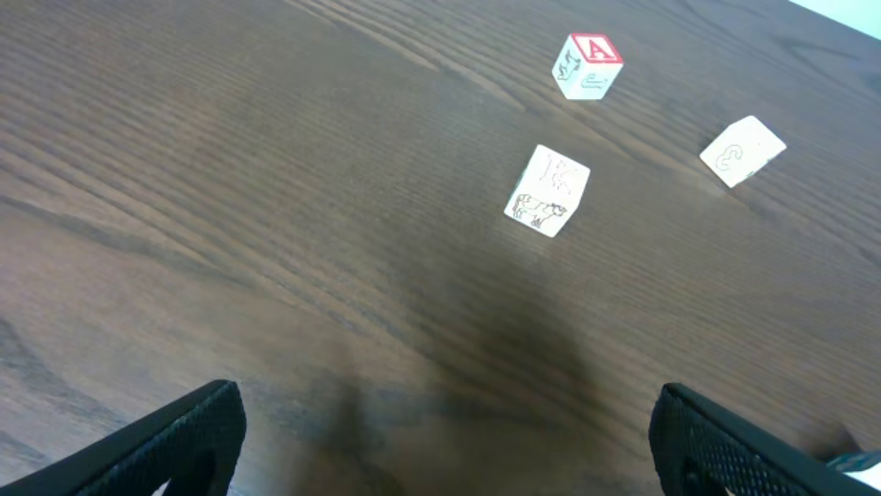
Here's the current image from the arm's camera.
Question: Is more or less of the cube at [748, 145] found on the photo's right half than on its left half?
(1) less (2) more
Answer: (2) more

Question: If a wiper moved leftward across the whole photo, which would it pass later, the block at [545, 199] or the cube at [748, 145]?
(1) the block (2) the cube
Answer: (1) the block

